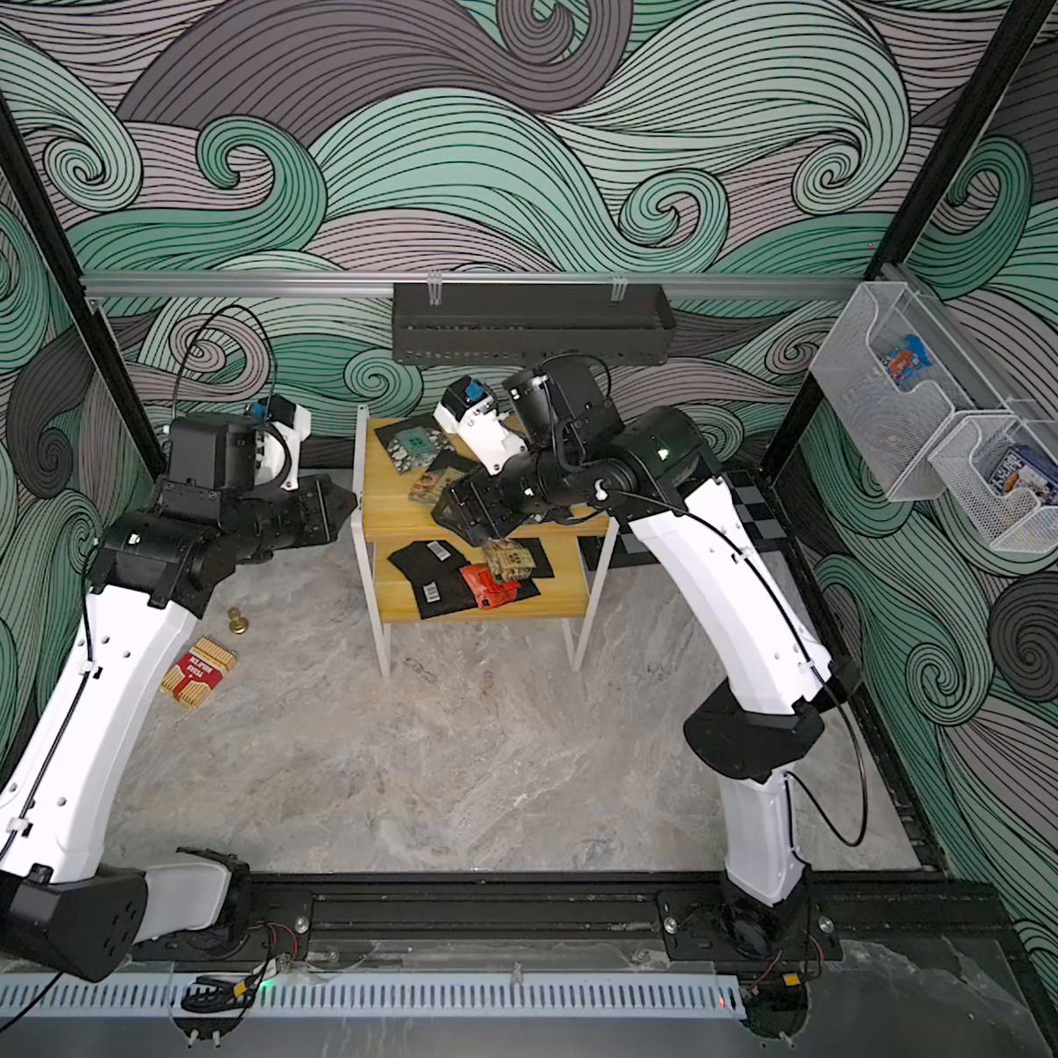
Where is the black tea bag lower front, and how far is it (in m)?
(449, 592), 0.860 m
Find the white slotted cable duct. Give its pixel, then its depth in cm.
(559, 992), 71.0 cm
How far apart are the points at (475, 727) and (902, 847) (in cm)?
55.3
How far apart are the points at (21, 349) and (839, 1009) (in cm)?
128.0
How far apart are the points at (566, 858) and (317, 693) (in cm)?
40.4
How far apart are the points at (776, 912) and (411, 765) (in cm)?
44.6
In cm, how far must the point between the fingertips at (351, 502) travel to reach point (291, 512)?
11.8
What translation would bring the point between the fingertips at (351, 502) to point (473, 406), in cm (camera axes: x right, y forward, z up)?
12.8, -10.6, 8.6
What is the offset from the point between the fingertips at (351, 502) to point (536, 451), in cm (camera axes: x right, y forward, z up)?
18.3, -12.6, 4.1
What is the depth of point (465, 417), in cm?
59.5
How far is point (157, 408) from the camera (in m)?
1.168
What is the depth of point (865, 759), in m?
0.883
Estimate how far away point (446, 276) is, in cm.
96.6
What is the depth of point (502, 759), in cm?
88.2
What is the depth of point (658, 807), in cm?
84.0
